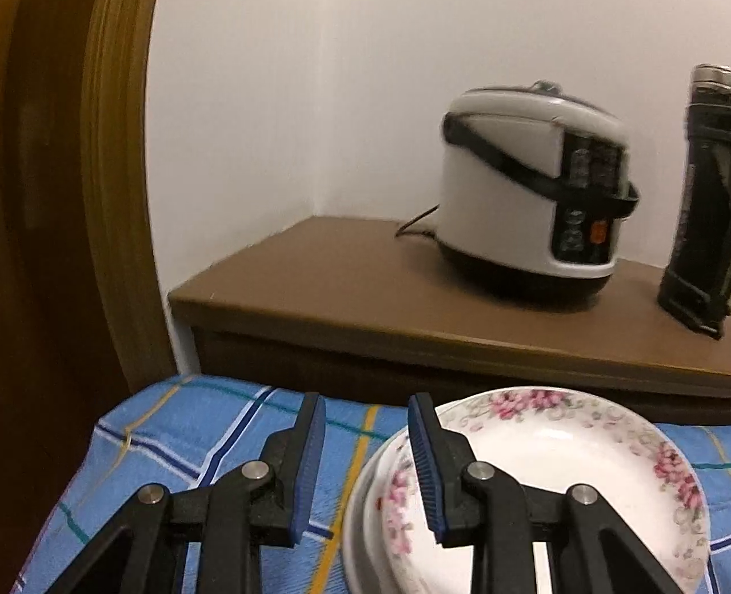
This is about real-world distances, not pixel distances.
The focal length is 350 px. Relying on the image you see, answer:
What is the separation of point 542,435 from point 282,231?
1.472 ft

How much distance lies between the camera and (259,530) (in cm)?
6.3

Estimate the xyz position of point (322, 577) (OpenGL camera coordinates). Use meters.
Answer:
(-0.020, -0.129, -0.123)

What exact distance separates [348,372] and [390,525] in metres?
0.166

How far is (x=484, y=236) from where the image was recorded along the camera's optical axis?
300mm

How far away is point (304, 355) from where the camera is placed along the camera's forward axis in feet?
0.940

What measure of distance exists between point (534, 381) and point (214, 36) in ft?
1.448

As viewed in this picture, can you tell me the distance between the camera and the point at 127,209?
8.68 inches

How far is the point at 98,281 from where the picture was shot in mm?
207

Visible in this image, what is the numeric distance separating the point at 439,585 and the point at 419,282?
0.274m

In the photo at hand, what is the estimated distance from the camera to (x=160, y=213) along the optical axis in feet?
0.867

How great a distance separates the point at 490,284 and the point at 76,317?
392 mm

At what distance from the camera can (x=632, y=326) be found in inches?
11.02

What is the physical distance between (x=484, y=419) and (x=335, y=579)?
12.4 cm

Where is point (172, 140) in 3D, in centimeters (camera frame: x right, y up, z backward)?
(-17.2, 14.2, -25.8)

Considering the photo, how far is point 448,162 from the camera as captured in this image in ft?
1.070

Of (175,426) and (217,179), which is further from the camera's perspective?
(217,179)

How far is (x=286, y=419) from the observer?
8.71 inches

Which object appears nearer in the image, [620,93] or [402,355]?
[402,355]

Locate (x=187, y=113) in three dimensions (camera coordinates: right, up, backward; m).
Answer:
(-0.166, 0.174, -0.267)

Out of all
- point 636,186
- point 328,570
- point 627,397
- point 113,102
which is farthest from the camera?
point 636,186

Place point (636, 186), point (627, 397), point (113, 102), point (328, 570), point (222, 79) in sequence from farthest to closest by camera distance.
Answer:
point (636, 186) > point (222, 79) > point (627, 397) > point (113, 102) > point (328, 570)

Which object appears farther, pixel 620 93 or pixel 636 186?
pixel 636 186
